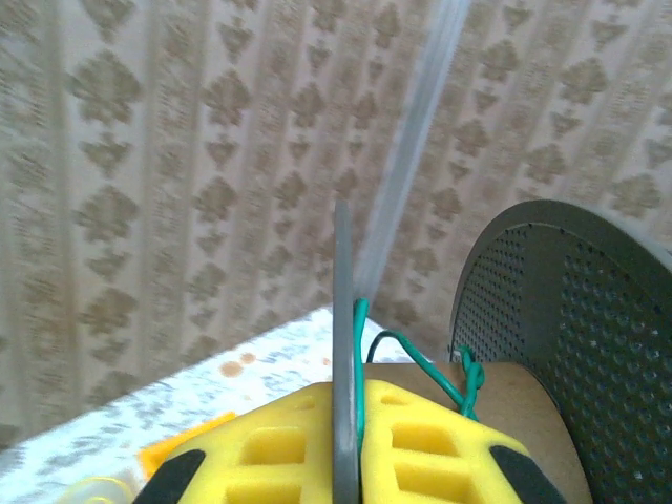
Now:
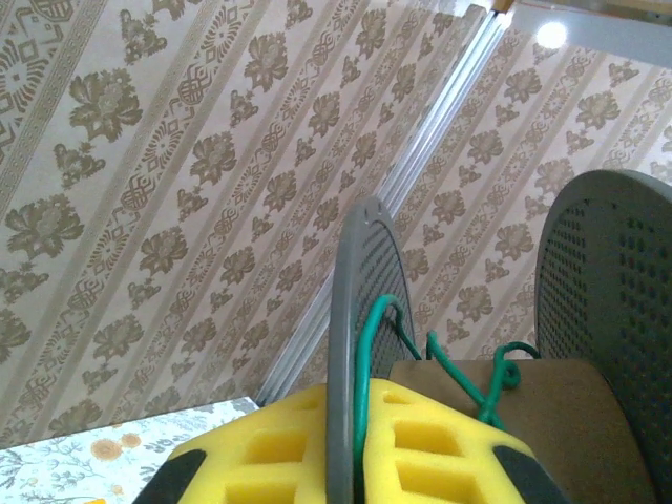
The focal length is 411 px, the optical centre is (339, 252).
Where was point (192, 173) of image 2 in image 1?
[212, 123]
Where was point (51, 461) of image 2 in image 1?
[193, 385]
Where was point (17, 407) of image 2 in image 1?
[152, 353]
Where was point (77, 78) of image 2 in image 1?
[69, 76]
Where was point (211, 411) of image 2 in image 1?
[309, 319]
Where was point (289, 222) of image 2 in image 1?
[326, 134]
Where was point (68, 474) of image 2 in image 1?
[207, 392]
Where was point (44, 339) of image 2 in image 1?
[149, 301]
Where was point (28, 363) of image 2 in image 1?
[145, 321]
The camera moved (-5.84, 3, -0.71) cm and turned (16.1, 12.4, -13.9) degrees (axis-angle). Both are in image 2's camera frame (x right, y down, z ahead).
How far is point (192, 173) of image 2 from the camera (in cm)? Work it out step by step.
In image 1: (212, 123)
Lens distortion: small
Corrected for the turn = (212, 123) rotated by (-16.1, -12.4, 13.9) degrees = (141, 198)
Disparity in x = 141 - 192 = -51 px
Pixels from centre = 141 - 339 = -198 px
Depth = (focal length * move right - pixels from centre * move ahead) / disparity = (411 * (-5.84) - (-198) * (-0.71)) / (-51) = (-2400.24 - 140.58) / (-51) = -2540.82 / (-51) = 49.8 cm
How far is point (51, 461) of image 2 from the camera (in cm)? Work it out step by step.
In image 1: (193, 385)
Lens distortion: small
Corrected for the turn = (193, 385) rotated by (-16.1, -12.4, 13.9) degrees = (-2, 492)
Disparity in x = -2 - 51 = -53 px
Pixels from centre = -2 - 339 = -341 px
Depth = (focal length * move right - pixels from centre * move ahead) / disparity = (411 * (-5.84) - (-341) * (-0.71)) / (-53) = (-2400.24 - 242.11) / (-53) = -2642.35 / (-53) = 49.9 cm
